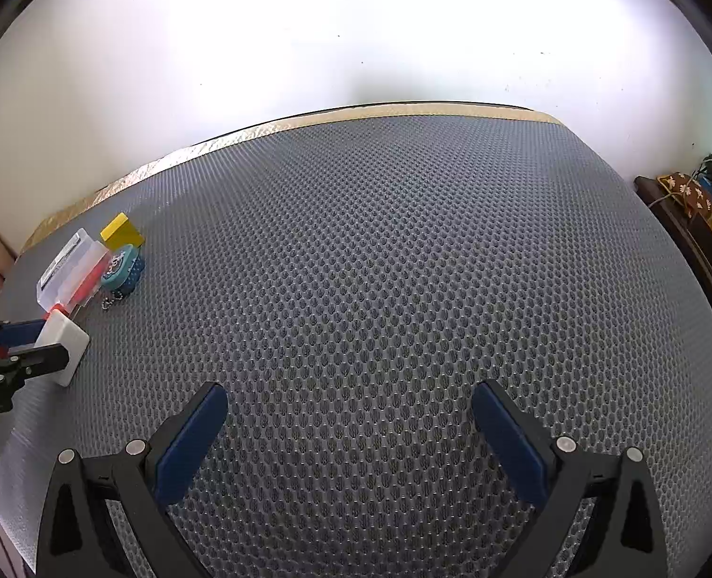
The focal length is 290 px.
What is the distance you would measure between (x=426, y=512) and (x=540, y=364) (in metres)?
0.088

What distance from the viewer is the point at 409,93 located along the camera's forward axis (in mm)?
347

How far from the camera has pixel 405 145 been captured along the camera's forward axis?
250mm

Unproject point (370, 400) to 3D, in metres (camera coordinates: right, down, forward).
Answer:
(0.007, 0.050, 0.125)

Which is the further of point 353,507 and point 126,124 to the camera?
point 126,124

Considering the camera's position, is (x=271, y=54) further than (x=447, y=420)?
Yes

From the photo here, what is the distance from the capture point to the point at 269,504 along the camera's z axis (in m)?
0.099

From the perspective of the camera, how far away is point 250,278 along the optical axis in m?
0.176

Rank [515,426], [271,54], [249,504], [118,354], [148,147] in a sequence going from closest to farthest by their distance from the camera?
[515,426] → [249,504] → [118,354] → [271,54] → [148,147]

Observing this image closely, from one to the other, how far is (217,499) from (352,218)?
187mm

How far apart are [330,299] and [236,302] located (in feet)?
0.195

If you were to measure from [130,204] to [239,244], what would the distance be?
237 mm

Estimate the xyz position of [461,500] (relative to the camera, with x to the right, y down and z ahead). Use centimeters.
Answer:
(4.4, 8.6, 9.1)

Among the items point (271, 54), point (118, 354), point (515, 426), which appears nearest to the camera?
point (515, 426)

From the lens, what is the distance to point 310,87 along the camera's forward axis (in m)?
0.334

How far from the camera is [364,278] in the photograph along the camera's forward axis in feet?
0.540

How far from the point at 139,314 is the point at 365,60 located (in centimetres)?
39.3

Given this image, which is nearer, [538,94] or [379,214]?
[379,214]

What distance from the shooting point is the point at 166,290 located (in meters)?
0.183

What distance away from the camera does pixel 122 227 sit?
0.196 m

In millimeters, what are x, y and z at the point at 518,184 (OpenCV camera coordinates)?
(134, -87, 204)

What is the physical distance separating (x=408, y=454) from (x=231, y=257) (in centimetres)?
16.5

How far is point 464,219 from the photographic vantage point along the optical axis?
0.607 feet
